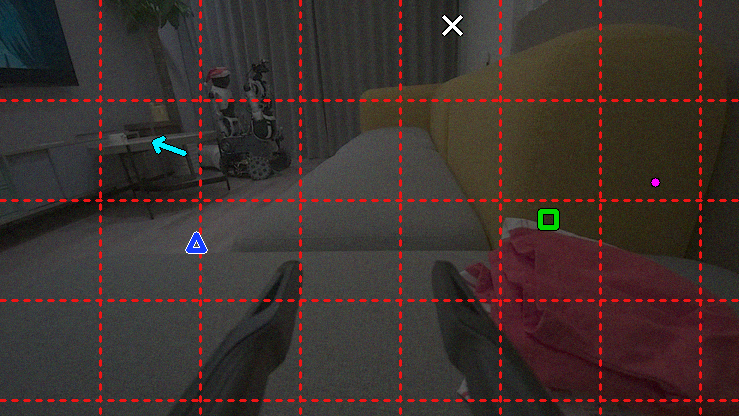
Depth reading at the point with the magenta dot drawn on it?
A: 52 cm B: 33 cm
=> A: 52 cm
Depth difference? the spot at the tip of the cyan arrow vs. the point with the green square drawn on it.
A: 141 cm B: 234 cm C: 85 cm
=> A: 141 cm
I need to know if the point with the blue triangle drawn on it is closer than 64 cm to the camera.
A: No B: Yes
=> A: No
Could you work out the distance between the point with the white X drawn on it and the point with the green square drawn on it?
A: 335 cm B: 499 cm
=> A: 335 cm
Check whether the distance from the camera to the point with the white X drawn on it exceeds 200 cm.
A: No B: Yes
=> B: Yes
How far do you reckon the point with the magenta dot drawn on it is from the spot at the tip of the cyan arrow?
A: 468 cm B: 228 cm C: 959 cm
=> B: 228 cm
